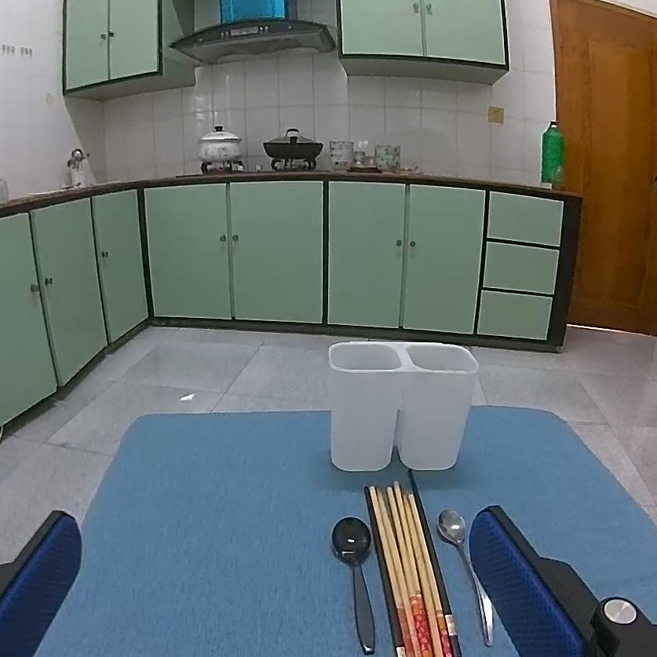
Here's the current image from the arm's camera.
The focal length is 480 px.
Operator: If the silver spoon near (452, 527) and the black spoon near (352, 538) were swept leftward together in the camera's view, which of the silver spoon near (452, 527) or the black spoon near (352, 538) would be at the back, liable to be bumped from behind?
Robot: the silver spoon
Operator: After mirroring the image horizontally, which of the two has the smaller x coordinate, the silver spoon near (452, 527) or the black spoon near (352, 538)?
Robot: the silver spoon
